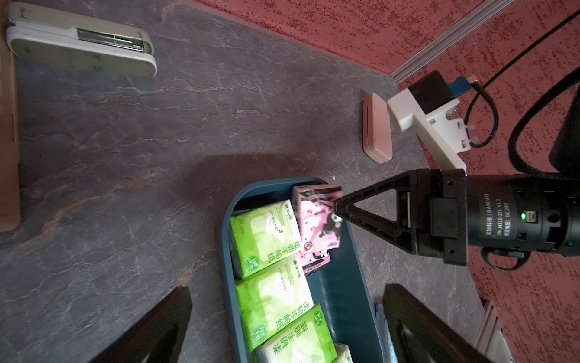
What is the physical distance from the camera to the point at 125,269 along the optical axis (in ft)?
0.600

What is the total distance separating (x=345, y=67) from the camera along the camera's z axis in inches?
20.58

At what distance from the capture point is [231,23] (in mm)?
343

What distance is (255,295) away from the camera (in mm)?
181

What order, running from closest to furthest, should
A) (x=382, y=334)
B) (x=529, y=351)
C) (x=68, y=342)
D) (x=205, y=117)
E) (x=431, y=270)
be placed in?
1. (x=68, y=342)
2. (x=205, y=117)
3. (x=382, y=334)
4. (x=431, y=270)
5. (x=529, y=351)

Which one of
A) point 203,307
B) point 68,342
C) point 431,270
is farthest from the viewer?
point 431,270

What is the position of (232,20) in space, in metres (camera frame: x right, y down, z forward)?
(-0.094, -0.253, 0.346)

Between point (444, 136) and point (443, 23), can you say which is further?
point (443, 23)

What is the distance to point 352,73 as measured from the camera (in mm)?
535

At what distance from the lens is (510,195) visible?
15.3 cm

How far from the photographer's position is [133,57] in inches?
8.34

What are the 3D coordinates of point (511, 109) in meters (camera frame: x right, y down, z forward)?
(0.594, -0.176, 0.539)

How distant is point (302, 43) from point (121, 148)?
1.310ft

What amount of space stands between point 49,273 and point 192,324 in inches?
4.71

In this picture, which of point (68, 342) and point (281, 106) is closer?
point (68, 342)

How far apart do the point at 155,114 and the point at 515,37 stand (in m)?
0.836

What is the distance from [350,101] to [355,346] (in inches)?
17.48

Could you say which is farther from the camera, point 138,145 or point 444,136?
point 138,145

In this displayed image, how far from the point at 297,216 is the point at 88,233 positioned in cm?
19.2

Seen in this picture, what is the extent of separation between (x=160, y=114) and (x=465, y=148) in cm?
33.3

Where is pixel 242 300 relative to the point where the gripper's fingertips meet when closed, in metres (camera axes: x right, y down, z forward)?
(-0.039, 0.046, 0.080)

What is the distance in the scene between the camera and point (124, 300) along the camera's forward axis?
17.6cm

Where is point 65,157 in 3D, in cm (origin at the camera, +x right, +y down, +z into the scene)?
(-19.8, -1.9, 18.1)

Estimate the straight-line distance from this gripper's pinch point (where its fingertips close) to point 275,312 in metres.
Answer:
0.110

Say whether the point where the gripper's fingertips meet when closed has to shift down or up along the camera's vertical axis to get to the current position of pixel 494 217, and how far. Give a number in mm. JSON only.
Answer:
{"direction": "up", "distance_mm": 24}

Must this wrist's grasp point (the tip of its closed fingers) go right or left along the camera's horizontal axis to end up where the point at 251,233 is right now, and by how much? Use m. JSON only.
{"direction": "left", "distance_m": 0.034}

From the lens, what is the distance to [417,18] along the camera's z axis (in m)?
0.522
